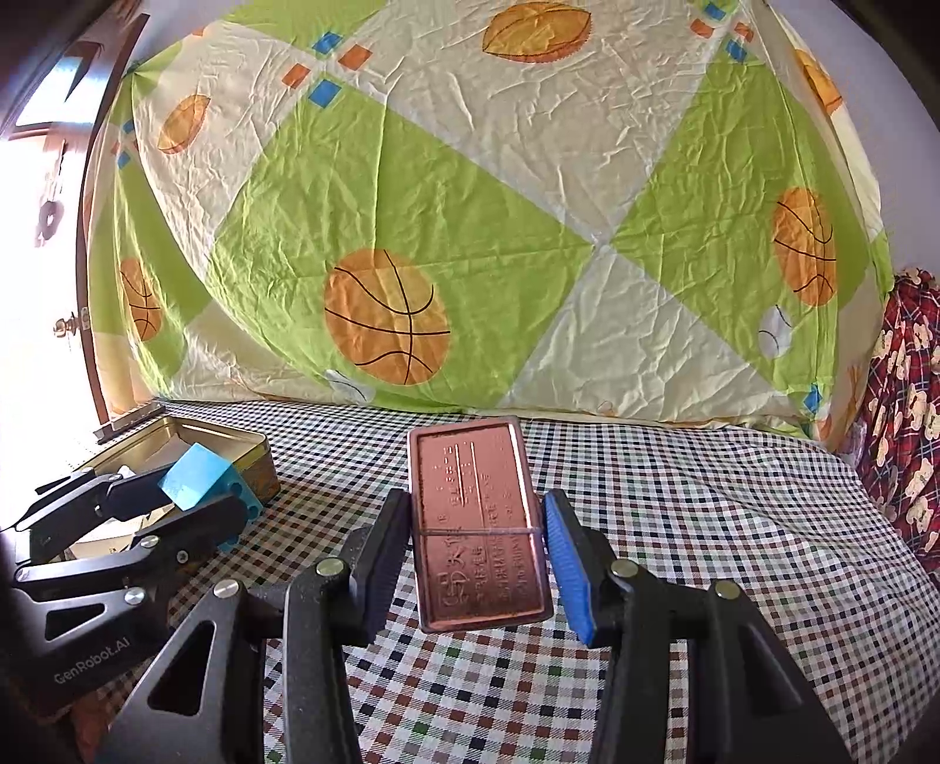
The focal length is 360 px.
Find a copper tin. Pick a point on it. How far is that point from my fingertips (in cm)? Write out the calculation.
Where the fingertips would meet: at (477, 504), depth ≈ 12.9 cm
Copper tin: at (477, 518), depth ≈ 11.1 cm
Ahead = object depth - fingertip depth = 11.1 - 12.9 = -1.8 cm
Right of the fingertips ≈ 0.0 cm
Down from the fingertips ≈ 0.0 cm
Distance = √(ahead² + right² + down²) = √((-1.8)² + 0.0² + 0.0²) = 1.8 cm
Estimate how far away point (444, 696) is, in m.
0.131
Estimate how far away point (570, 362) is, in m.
0.384
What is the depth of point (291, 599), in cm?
6.2
